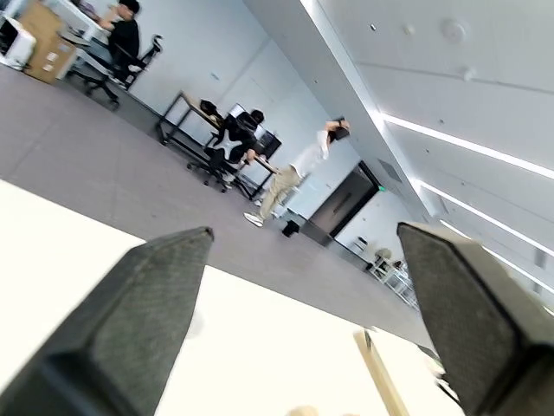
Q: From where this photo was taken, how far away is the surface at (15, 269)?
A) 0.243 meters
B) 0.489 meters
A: A
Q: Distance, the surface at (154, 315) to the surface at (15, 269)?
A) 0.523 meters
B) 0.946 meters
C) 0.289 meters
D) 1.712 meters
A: C
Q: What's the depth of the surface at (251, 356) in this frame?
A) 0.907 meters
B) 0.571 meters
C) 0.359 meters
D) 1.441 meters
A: C
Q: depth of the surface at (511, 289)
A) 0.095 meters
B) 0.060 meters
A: B
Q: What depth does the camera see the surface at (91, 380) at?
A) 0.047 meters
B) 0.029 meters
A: A
